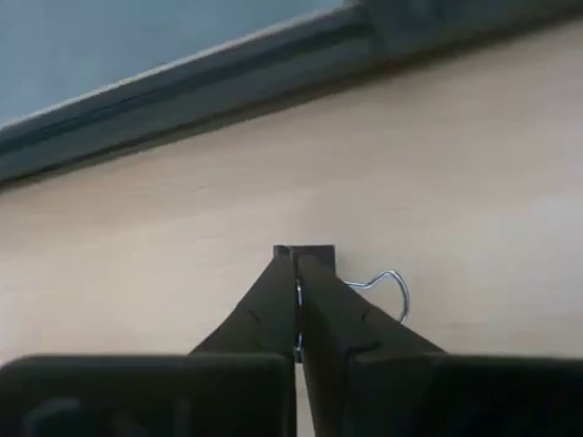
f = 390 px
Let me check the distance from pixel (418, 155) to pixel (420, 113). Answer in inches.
Somewhere around 0.6 inches.
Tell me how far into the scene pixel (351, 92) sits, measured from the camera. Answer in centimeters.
Looks like 14.1 centimeters.
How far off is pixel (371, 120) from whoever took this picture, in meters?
It's roughly 0.137 meters from the lens.
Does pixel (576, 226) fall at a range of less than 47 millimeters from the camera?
No.
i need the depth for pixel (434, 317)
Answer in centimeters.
Maybe 12.1 centimeters.
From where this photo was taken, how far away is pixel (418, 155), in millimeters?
Roughly 131 millimeters.
